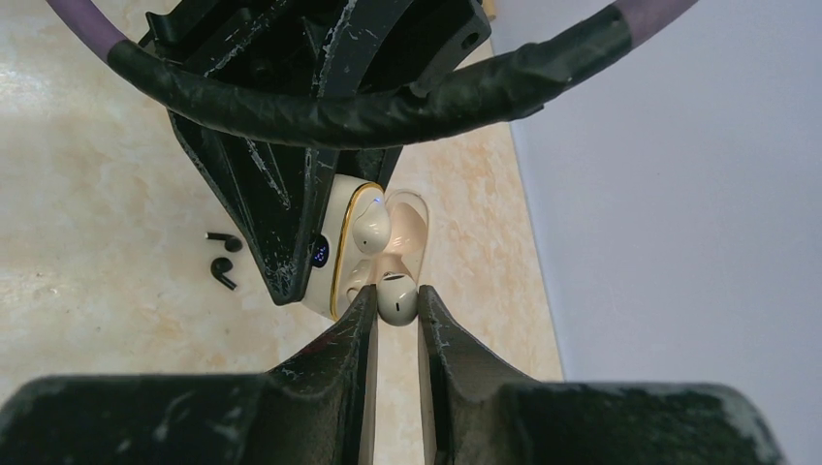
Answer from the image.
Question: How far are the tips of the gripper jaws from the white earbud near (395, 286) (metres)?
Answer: 0.007

